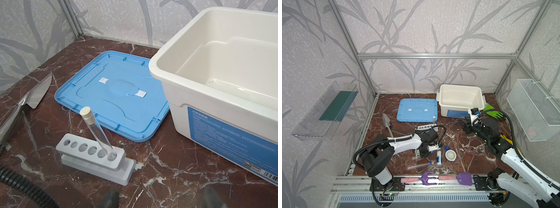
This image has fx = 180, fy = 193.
<question>Robot, how far are your fingertips from the white six-hole rack at (91, 153)?
(A) 29 cm
(B) 18 cm</question>
<answer>(A) 29 cm</answer>
